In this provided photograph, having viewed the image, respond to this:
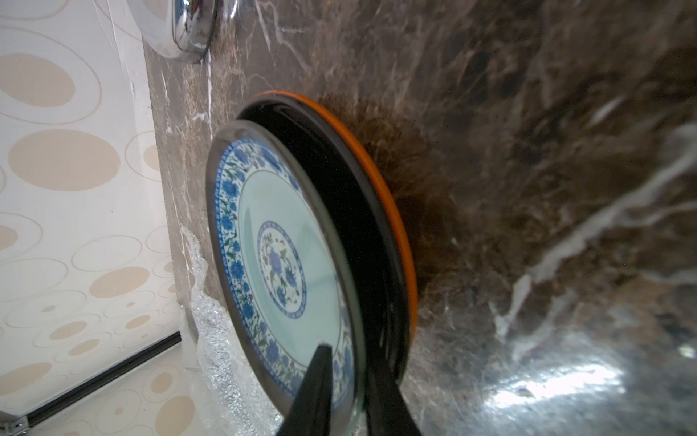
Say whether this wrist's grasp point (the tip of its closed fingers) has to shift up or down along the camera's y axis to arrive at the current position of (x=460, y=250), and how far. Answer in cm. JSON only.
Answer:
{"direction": "up", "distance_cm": 3.9}

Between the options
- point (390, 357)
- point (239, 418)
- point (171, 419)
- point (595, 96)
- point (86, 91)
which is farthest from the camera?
point (171, 419)

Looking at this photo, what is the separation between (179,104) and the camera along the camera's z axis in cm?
24.8

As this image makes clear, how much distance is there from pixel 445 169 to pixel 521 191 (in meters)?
0.023

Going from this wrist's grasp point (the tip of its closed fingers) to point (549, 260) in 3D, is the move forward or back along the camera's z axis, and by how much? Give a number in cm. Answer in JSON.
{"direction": "back", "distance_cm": 2.4}

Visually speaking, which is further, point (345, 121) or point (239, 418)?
point (239, 418)

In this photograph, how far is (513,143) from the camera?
0.069 metres

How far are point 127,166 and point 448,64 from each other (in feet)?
1.678

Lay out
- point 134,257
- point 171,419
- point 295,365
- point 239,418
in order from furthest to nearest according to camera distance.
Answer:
point 171,419, point 134,257, point 239,418, point 295,365

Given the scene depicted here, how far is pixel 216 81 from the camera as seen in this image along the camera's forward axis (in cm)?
18.1

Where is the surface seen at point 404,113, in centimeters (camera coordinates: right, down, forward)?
(2.1, -3.5, 8.9)

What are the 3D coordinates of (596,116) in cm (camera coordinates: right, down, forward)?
(5.8, -2.2, 5.7)

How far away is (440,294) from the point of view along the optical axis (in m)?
0.099

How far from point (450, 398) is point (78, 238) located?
62.1cm

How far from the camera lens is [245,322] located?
0.568ft

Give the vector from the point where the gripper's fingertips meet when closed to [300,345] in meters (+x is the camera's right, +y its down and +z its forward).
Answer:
(-0.027, 0.019, 0.045)

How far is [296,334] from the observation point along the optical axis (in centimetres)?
14.2

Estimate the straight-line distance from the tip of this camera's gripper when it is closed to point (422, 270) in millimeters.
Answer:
43

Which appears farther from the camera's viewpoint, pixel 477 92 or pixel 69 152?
pixel 69 152

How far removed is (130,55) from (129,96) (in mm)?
53

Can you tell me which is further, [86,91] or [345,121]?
[86,91]

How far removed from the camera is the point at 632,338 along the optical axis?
0.063 metres

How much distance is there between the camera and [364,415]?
0.129 meters

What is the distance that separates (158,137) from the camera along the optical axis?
0.346m

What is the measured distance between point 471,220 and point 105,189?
552mm

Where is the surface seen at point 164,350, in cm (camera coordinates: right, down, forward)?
(-65.7, 45.1, 88.0)

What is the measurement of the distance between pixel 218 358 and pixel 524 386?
0.451 metres
